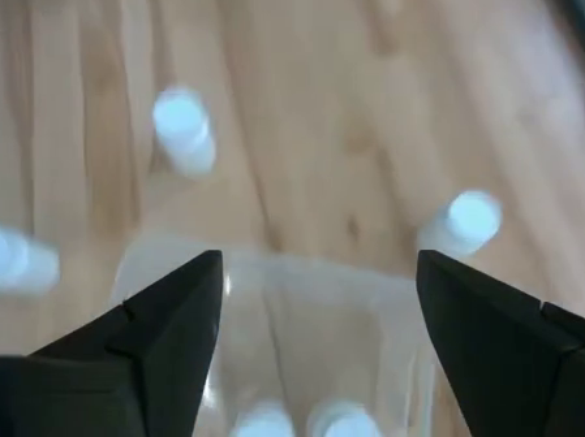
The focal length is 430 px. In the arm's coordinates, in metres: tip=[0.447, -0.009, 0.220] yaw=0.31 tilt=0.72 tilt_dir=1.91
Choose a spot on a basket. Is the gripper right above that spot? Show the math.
Basket: pixel (265, 293)
Going straight down, the gripper lands at: (308, 332)
Gap right in the picture ≈ -0.035 m
Gap up in the picture ≈ 0.030 m
Picture right, in the arm's axes = (cos(yaw), sin(yaw)) = (cos(0.31), sin(0.31)) = (0.952, 0.305)
Picture up, in the arm's axes = (-sin(yaw), cos(yaw)) = (-0.305, 0.952)
Move = gap right × picture right + gap up × picture up = -0.035 × (0.952, 0.305) + 0.030 × (-0.305, 0.952) = (-0.042, 0.018) m
Goal = tip + move = (0.447, -0.009) + (-0.042, 0.018) = (0.405, 0.009) m
Distance to move = √((-0.042)² + 0.018²) = 0.046 m
Lined up (within 0.02 m)? 0.046 ≥ 0.02, so no
